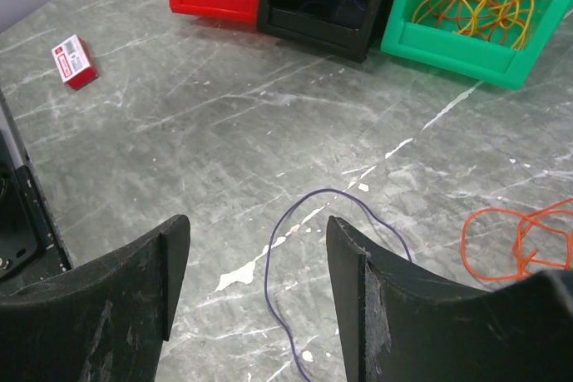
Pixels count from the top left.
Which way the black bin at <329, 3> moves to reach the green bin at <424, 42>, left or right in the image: right.
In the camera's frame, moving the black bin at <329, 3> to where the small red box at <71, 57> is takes 30.9 cm left, 4.9 cm down and 3.3 cm forward.
